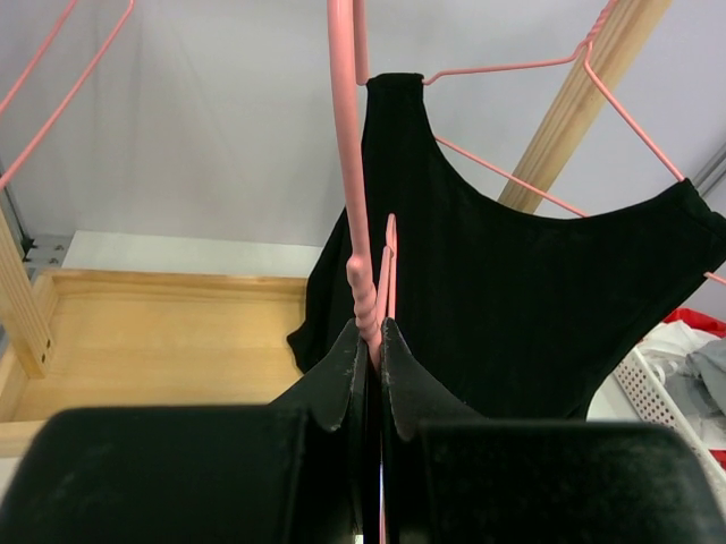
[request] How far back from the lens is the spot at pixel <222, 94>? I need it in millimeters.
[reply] approximately 595 millimeters
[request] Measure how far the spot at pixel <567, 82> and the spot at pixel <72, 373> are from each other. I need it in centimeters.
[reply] approximately 64.7 centimeters
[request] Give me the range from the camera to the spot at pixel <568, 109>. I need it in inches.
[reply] approximately 16.0 inches
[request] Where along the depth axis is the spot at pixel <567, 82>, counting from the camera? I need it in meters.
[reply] approximately 0.412 meters
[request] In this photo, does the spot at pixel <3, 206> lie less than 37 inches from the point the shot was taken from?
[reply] yes
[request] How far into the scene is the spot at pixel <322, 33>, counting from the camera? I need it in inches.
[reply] approximately 22.0 inches
